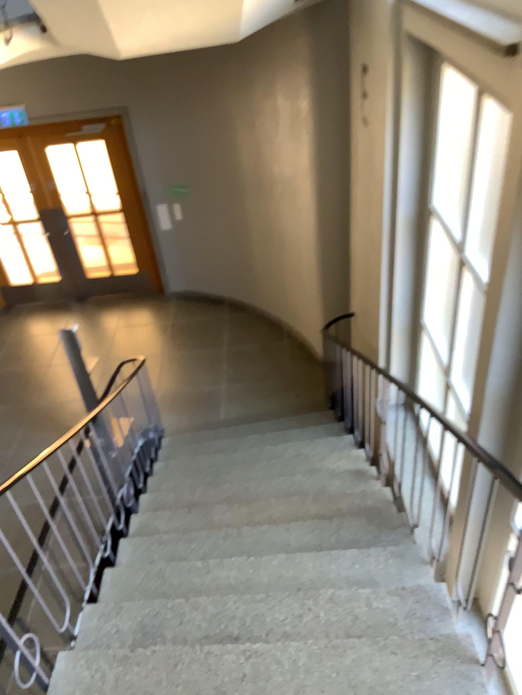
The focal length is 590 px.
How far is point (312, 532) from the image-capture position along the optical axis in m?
3.24

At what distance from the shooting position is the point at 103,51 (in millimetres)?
3781

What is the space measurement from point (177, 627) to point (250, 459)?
2.03 metres

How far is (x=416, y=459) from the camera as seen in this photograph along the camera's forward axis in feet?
10.1

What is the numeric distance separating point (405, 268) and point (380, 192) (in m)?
0.53

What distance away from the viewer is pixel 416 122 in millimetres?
3357

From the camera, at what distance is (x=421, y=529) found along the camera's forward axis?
9.63 feet

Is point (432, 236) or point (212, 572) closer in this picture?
point (212, 572)

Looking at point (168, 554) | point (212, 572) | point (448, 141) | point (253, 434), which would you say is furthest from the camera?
point (253, 434)

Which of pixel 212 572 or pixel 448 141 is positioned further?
pixel 448 141

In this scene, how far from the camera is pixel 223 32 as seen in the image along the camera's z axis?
3.73 metres

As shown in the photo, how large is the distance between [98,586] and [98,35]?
3.03 metres

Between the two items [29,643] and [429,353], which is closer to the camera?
[29,643]

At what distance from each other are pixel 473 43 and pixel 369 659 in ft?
7.60

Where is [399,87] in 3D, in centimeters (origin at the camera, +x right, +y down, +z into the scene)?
(78, -141, 326)

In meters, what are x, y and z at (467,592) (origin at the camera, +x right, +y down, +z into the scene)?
(1.03, 1.26, 2.92)

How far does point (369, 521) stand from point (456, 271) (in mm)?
1718

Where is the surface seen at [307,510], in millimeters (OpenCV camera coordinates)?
(285, 1024, 3516)

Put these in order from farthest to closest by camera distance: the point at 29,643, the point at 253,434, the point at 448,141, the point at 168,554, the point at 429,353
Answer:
the point at 253,434, the point at 429,353, the point at 448,141, the point at 168,554, the point at 29,643

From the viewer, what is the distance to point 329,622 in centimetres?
241

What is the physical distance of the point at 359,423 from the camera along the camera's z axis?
4340 mm

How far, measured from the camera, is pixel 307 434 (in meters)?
4.88

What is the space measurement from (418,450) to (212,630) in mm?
1335
